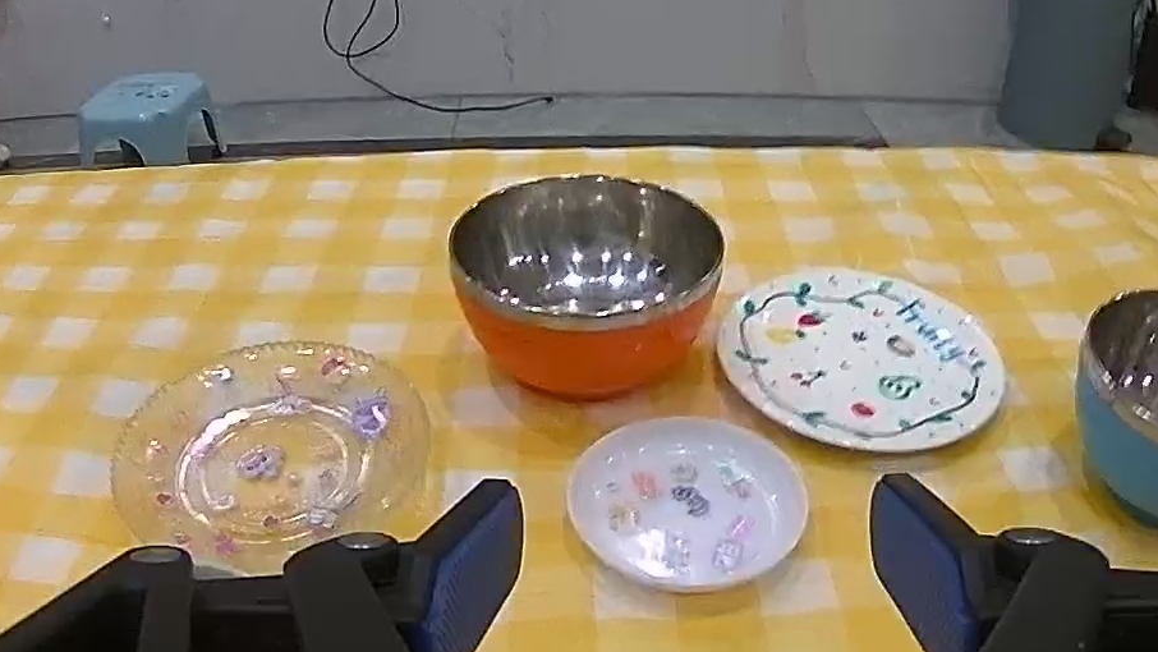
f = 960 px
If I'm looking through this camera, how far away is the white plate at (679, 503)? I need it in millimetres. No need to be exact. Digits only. 383
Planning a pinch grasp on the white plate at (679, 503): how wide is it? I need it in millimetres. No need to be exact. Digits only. 96
